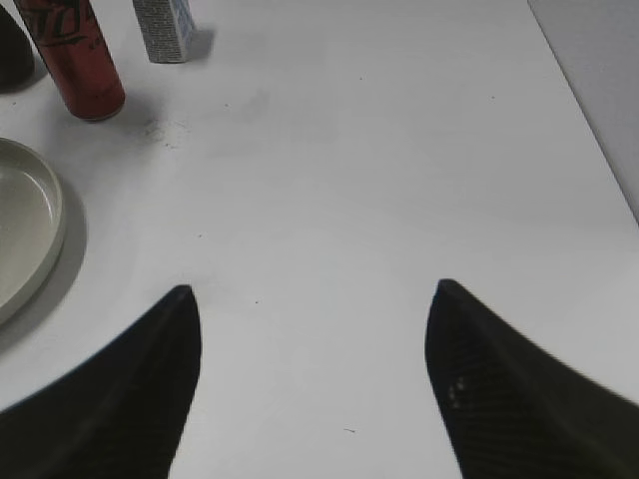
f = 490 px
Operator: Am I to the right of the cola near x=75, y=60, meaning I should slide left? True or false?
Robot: True
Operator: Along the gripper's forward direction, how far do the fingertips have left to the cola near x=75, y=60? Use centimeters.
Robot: Roughly 36.8 cm
